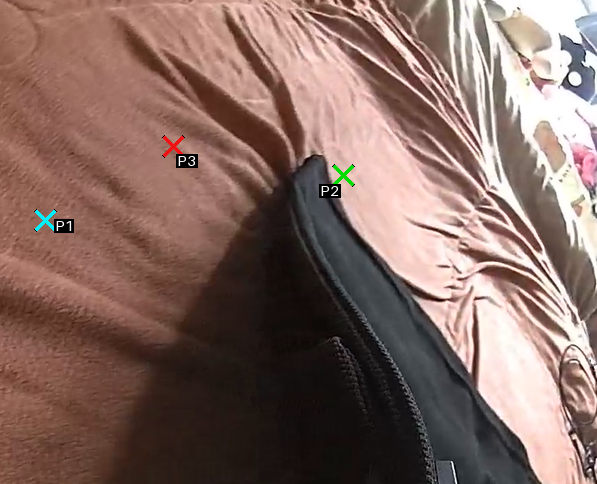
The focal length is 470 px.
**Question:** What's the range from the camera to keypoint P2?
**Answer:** 42.5 centimetres

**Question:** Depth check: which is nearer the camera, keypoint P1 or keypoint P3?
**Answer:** Keypoint P1

